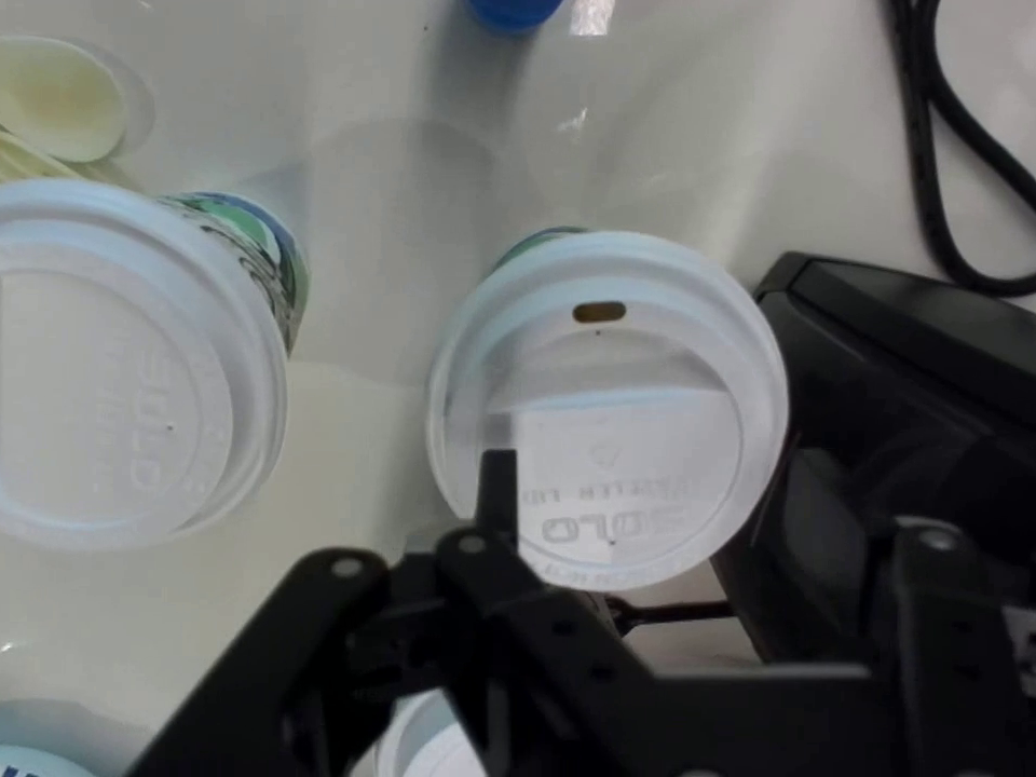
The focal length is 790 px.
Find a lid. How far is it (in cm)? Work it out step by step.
Pixel: (609, 365)
Edge pixels: (468, 300), (750, 512)
Span in pixels = √((750 − 468)² + (512 − 300)²) = 353 px
Physical span ≈ 8.6 cm
Distance from the camera = focal length × physical span / span in pixels = 790 × 8.6 / 353 = 19.2 cm
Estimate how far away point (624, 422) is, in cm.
18.4
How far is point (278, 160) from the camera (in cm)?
27.8
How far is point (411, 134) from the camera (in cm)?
27.6
